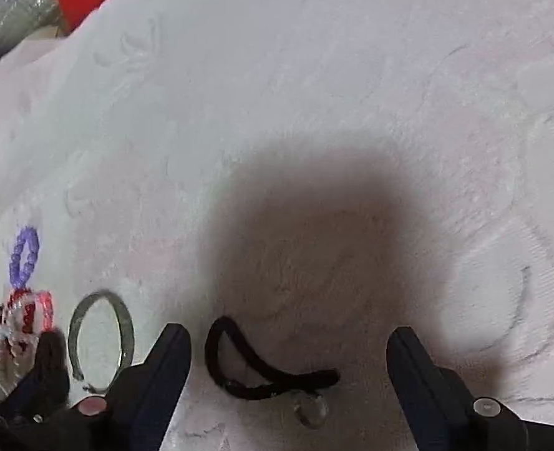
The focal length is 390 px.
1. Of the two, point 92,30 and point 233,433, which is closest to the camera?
point 233,433
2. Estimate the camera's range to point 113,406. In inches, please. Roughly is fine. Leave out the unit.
3
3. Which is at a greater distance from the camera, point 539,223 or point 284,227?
point 284,227
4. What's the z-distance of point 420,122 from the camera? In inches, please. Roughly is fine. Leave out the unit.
7
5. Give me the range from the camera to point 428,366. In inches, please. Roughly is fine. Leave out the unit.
4
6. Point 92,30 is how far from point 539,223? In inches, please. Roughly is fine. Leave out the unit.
22
